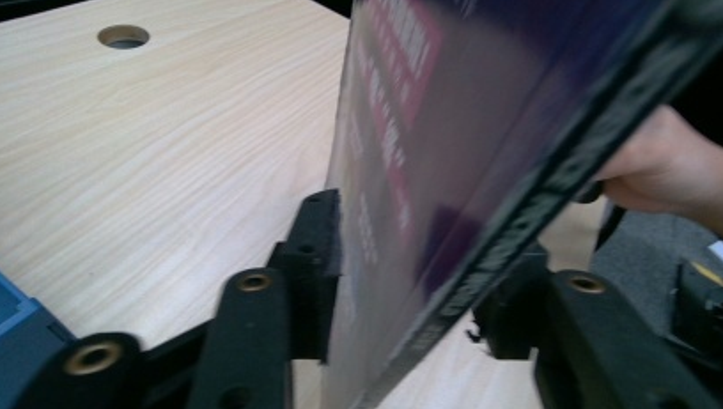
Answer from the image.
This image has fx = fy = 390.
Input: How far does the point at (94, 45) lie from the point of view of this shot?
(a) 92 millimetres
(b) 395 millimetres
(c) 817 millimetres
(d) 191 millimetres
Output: b
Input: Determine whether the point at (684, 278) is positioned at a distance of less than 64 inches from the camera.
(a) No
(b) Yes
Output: b
